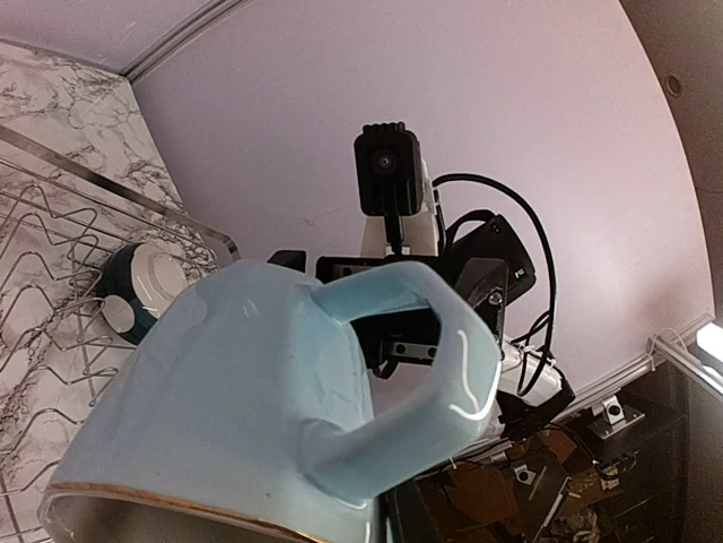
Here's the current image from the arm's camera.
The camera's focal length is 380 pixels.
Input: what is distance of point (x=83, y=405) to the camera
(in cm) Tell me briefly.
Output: Along the camera's viewing axis, point (x=83, y=405) is 27.5 cm out.
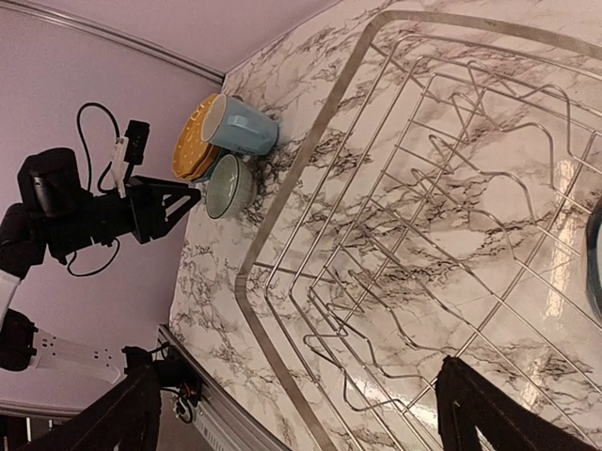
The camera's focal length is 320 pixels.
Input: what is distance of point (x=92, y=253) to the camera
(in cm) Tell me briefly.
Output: Along the camera's viewing axis, point (x=92, y=253) is 69.8 cm out.
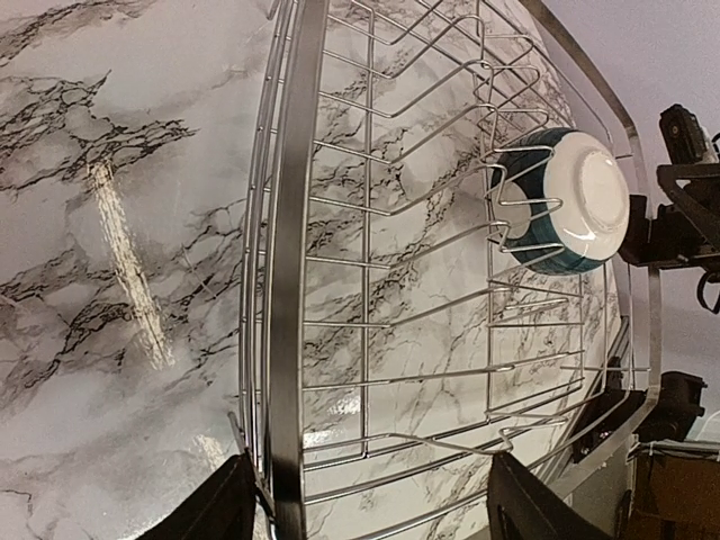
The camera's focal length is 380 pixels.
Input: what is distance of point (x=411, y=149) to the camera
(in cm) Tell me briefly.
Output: Along the camera's viewing axis, point (x=411, y=149) is 26.0 cm out.
